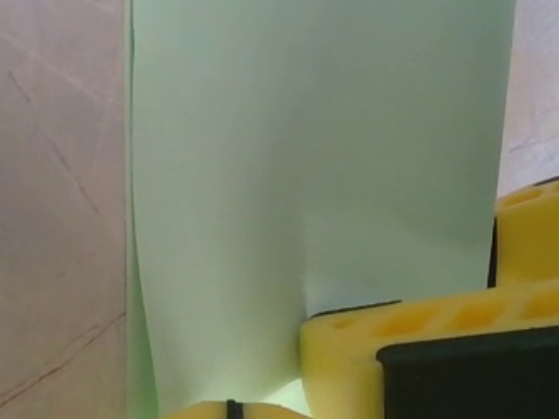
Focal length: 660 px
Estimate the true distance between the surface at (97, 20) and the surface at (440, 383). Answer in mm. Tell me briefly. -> Close to 65 millimeters.
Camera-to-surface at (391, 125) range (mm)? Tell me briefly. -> It's roughly 143 millimeters from the lens.
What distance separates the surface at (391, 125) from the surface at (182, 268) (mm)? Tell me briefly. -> It comes to 64 millimeters.
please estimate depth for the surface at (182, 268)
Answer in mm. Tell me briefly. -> Somewhere near 100 millimeters.
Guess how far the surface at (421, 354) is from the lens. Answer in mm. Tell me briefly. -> Roughly 89 millimeters.
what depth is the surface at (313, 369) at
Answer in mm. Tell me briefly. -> The depth is 119 millimeters.
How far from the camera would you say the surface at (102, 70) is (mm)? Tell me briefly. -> About 82 millimeters from the camera.
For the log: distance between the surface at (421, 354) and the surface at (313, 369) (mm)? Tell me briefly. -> Around 34 millimeters.
